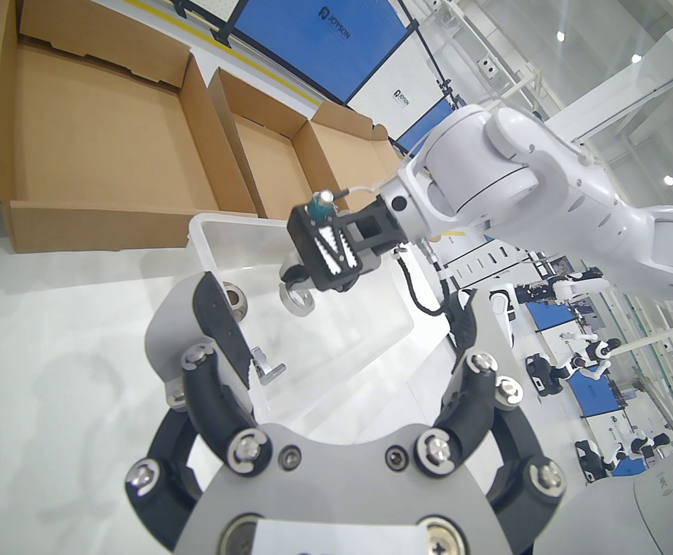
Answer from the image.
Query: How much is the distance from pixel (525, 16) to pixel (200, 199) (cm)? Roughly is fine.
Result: I'd say 498 centimeters.
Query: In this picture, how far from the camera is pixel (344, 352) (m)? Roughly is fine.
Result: Roughly 0.43 meters.
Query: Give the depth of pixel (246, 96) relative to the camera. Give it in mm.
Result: About 472 millimeters from the camera.
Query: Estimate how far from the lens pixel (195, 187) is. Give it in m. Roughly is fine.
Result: Close to 0.35 meters.
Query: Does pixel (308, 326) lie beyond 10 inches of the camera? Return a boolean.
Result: True
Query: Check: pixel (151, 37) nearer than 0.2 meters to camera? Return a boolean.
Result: False
